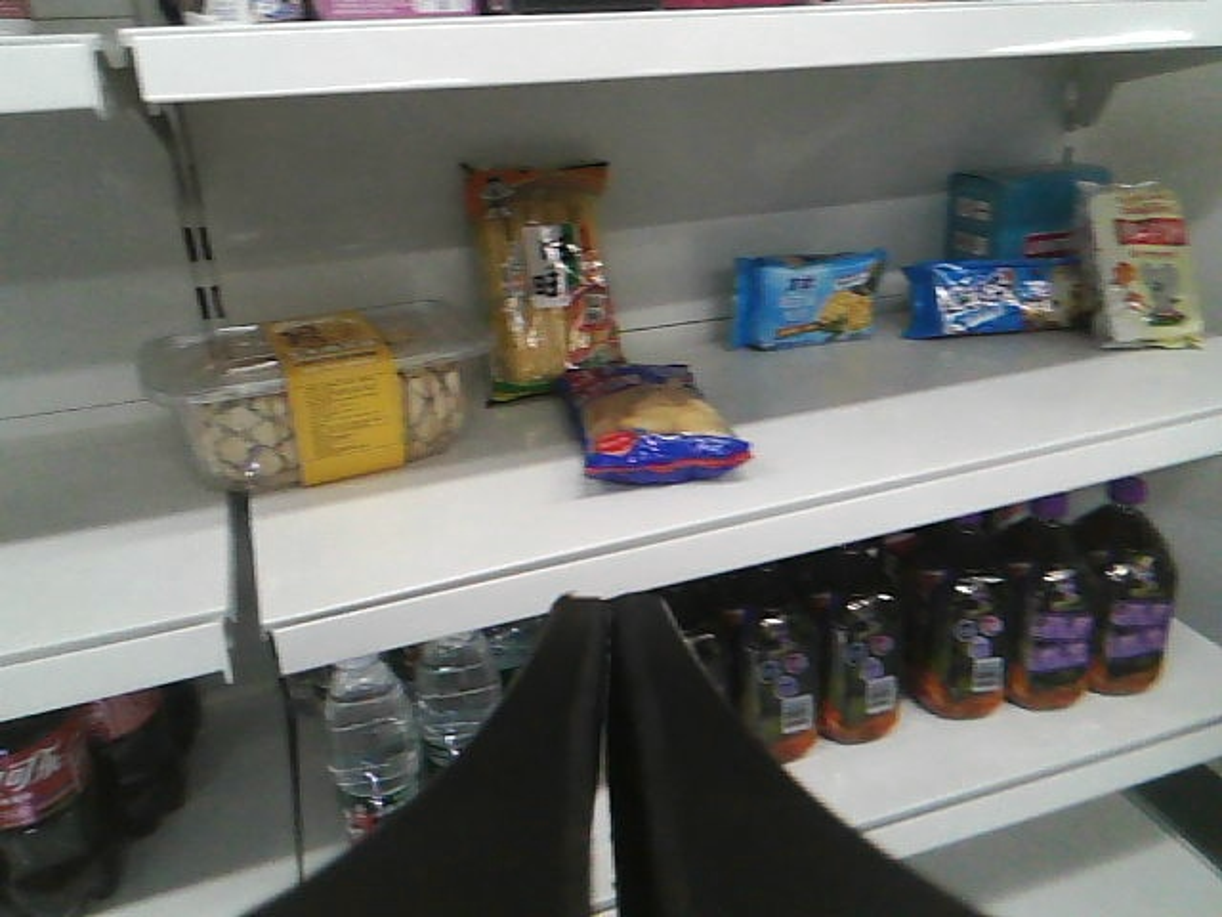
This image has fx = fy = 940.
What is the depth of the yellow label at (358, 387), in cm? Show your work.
Physical size ~ 7.4 cm
Opposite edges: (290, 405), (397, 378)
Size in the image = sqrt((397 - 290)**2 + (405 - 378)**2) = 110 px
Depth = focal length * physical size / size in the image = 940 * 7.4 / 110 = 63.2 cm
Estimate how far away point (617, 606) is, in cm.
11.0
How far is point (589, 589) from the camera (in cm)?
59.1
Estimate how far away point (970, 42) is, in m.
0.561
